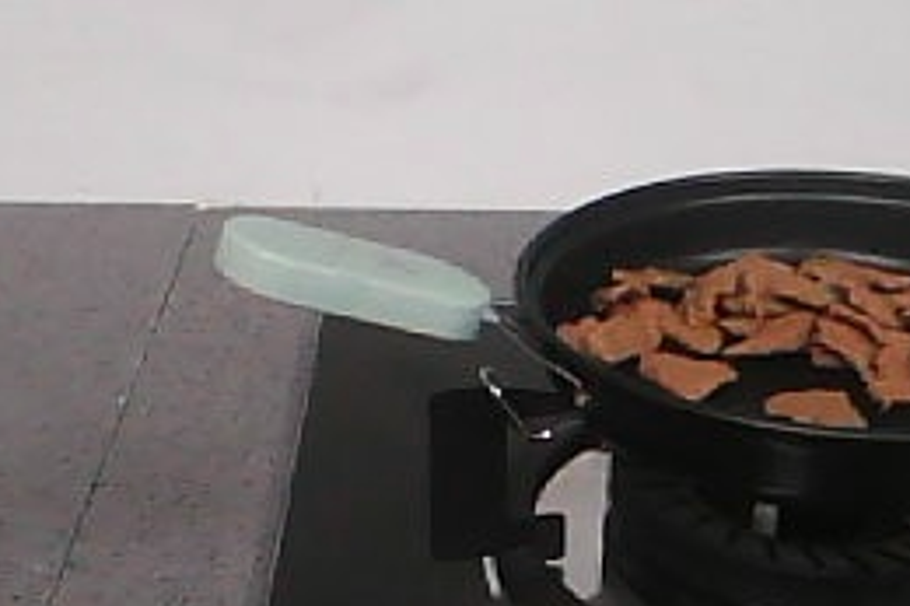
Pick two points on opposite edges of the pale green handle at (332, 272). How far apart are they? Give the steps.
Actual span ≈ 6.3 cm
Edges: (218, 244), (486, 311)
Apparent span = √((486 − 218)² + (311 − 244)²) = 276 px
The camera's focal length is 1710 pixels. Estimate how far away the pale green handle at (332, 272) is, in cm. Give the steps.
Depth = focal length × actual span / apparent span = 1710 × 6.3 / 276 = 39.0 cm
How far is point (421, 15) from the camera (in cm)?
67.6
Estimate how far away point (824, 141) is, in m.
0.70
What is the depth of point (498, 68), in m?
0.69
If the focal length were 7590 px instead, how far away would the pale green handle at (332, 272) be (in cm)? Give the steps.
Depth = focal length × actual span / apparent span = 7590 × 6.3 / 276 = 173.2 cm
